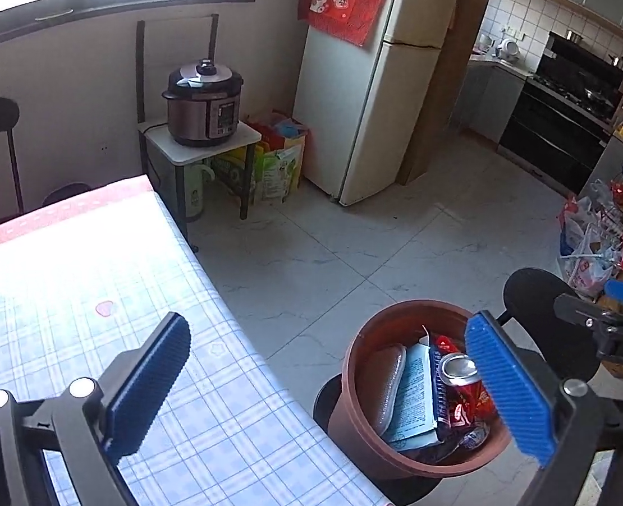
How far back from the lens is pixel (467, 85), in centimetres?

Close to 235.5 cm.

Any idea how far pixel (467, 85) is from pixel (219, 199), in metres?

Around 2.144 m.

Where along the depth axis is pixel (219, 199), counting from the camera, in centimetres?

Maybe 164.0 cm.

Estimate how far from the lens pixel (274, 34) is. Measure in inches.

55.9 in, roughly.

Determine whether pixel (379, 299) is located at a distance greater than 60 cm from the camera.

Yes

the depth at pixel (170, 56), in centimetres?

Depth: 115.1 cm.

